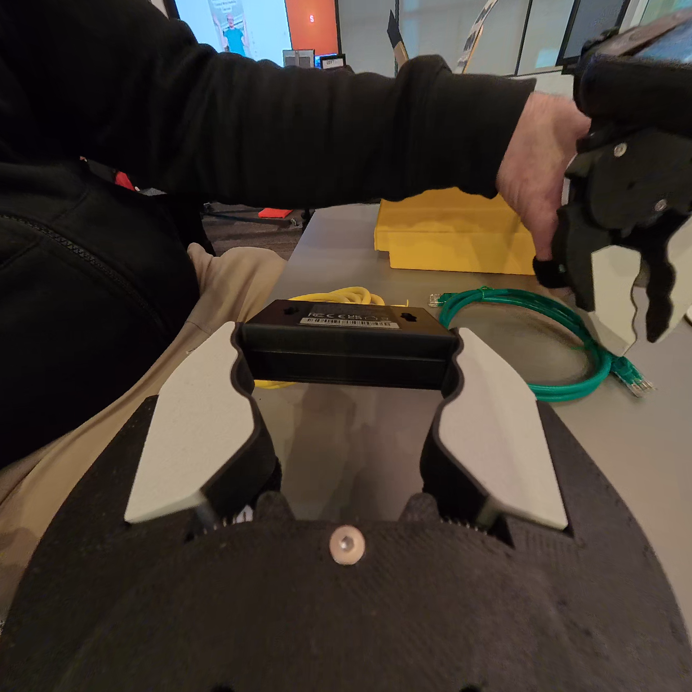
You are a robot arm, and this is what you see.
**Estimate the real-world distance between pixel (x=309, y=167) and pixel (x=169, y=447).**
27.1 cm

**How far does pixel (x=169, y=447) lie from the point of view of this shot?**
6.9 cm

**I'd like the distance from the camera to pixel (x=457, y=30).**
356.0 cm

